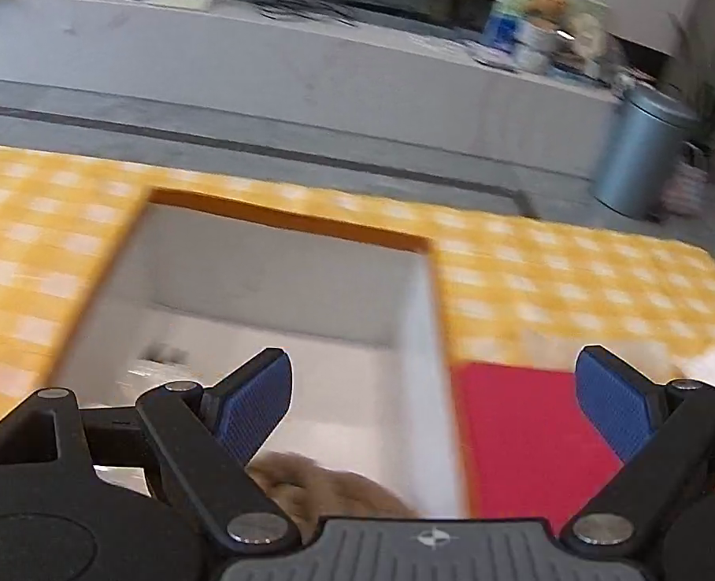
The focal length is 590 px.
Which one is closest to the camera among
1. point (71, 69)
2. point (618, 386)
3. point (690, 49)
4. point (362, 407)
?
point (618, 386)

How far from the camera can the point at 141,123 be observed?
160.9 centimetres

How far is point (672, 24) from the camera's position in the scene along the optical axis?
1.821 m

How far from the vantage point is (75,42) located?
1580mm

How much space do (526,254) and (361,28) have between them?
1.352m

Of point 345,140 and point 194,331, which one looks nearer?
point 194,331

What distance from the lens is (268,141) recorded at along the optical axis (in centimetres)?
166.0

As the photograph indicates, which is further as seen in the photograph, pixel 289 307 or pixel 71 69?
pixel 71 69

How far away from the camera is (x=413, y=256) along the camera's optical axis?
1.430 feet

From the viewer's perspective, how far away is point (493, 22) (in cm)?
182.7

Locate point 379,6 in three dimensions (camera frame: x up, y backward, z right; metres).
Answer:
(0.955, -1.829, 0.059)

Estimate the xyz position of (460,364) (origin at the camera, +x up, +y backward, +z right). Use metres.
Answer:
(-0.043, -0.330, 0.058)

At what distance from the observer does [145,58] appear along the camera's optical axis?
1.635 metres

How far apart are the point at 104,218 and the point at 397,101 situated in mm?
1363

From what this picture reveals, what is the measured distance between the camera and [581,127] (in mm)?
1817

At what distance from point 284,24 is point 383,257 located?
4.690ft

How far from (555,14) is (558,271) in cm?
149.9

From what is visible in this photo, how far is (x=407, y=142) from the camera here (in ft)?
6.061

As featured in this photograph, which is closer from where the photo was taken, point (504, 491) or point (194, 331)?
point (504, 491)

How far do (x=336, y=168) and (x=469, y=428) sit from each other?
1.396 meters

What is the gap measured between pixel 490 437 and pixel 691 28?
222.3 cm

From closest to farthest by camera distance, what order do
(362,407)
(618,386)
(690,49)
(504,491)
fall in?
1. (618,386)
2. (504,491)
3. (362,407)
4. (690,49)

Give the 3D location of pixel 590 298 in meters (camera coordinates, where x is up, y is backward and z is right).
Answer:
(-0.013, -0.616, 0.255)
